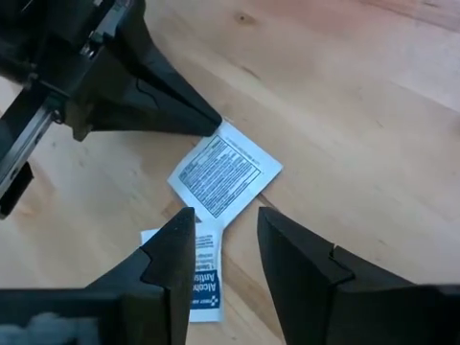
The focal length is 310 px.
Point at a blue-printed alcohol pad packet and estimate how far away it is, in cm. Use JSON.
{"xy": [208, 296], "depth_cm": 16.1}
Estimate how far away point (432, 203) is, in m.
0.133
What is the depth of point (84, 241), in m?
0.205
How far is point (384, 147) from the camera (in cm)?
14.7
